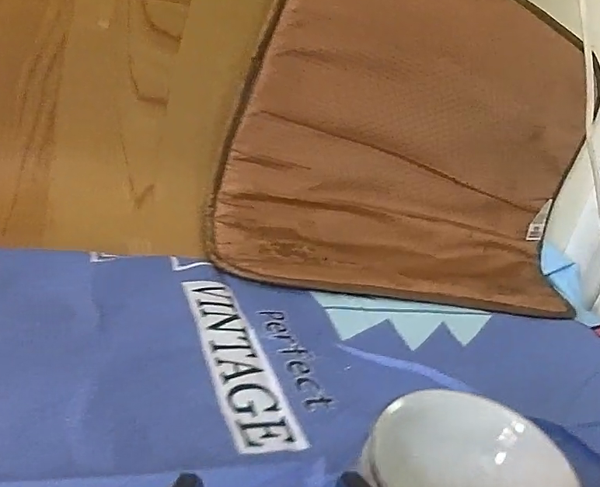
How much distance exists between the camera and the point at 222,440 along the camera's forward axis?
256mm

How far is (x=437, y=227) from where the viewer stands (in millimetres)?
550

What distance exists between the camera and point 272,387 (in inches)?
11.94

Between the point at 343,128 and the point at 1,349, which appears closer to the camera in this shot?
the point at 1,349

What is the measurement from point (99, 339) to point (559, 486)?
0.245 metres

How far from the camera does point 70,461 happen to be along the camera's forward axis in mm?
218

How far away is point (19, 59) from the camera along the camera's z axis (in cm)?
38.8

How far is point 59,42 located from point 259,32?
0.505ft

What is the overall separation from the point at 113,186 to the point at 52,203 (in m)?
0.051

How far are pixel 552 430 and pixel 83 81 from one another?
0.409 metres

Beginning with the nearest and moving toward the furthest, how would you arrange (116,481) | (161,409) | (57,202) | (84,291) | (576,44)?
(116,481), (161,409), (84,291), (57,202), (576,44)

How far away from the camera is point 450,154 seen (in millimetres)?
529

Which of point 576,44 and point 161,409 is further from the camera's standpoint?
point 576,44

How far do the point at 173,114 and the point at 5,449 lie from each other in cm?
30.7

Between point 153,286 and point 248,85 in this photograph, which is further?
point 248,85

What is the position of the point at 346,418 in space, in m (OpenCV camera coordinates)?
(0.025, 0.091, 0.293)

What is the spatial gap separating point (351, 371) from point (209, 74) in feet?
0.853

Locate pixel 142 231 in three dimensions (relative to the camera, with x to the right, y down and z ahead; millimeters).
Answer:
(-125, -12, 454)

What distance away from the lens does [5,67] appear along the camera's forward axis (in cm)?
38.7

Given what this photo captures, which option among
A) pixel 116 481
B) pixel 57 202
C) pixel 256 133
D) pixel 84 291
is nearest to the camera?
pixel 116 481

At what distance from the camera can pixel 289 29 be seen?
0.436m

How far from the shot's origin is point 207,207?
474 mm

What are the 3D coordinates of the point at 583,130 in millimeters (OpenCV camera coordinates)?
(311, -137, 584)
